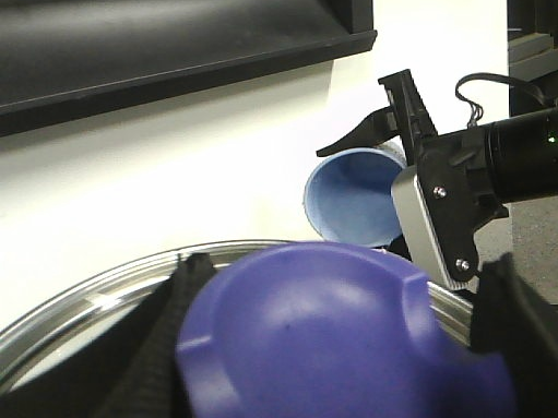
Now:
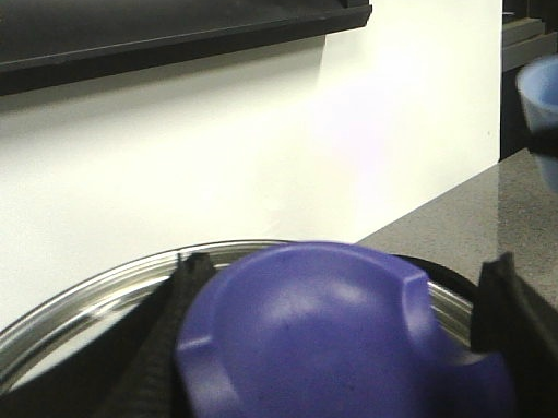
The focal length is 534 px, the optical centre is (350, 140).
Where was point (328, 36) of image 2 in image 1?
[336, 61]
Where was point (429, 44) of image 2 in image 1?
[435, 64]
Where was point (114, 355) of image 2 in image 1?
on the gripper
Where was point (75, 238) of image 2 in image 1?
[97, 264]
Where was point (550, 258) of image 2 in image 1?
out of view
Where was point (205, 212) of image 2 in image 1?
[221, 235]
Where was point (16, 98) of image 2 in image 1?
[40, 132]
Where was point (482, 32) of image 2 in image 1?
[487, 50]
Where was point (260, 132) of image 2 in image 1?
[272, 156]
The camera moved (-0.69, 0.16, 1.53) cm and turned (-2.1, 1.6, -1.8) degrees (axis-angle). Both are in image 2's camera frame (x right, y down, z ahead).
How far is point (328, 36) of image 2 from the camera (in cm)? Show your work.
Same point in image 1: (336, 61)
Lens distortion: small
Without the rotation = (336, 61) rotated by (2.1, -1.6, 1.8) degrees = (324, 40)
Disparity in x = 324 - 328 = -4 px, too small to triangulate
Depth ≈ 62.9 cm
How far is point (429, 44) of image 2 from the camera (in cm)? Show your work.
Same point in image 1: (435, 64)
Lens distortion: small
Without the rotation = (435, 64) rotated by (2.1, -1.6, 1.8) degrees = (423, 47)
Disparity in x = 423 - 429 = -6 px, too small to triangulate
Depth ≈ 75.8 cm
